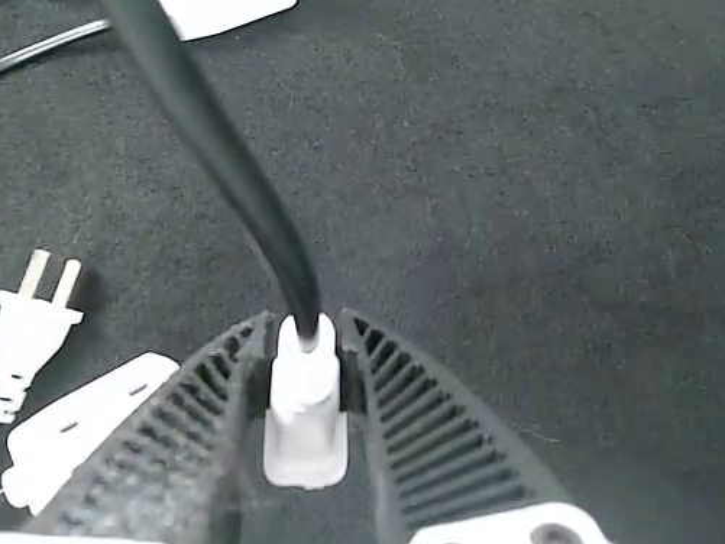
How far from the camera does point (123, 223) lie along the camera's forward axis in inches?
8.59

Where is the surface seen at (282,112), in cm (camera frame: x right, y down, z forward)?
(-2.8, -5.6, 22.8)

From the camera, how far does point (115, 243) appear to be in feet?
0.709

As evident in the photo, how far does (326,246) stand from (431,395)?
0.369 ft

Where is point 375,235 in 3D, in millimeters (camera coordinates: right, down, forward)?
(4, -12, 213)

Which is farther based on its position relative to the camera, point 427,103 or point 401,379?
point 427,103

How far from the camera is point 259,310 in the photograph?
8.15 inches

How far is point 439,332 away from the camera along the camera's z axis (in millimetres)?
203

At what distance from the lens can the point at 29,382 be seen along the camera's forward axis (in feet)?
0.648

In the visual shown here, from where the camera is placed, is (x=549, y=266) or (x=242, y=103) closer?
(x=549, y=266)

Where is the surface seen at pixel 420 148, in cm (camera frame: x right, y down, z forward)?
(2.0, -4.2, 22.2)

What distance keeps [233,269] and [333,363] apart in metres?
0.099

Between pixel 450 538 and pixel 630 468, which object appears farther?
pixel 630 468

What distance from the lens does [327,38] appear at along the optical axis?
236 mm

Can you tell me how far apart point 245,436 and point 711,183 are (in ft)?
0.590

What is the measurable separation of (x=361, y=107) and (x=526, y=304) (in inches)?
3.44

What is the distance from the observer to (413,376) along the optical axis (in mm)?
113

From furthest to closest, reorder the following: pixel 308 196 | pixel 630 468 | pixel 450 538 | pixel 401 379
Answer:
pixel 308 196
pixel 630 468
pixel 401 379
pixel 450 538

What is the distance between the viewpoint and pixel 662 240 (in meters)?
0.208

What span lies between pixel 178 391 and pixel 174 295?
11.2cm

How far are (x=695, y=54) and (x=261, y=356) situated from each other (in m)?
0.194

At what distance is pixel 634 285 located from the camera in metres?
0.205

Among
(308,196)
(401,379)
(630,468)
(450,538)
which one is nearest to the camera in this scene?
(450,538)
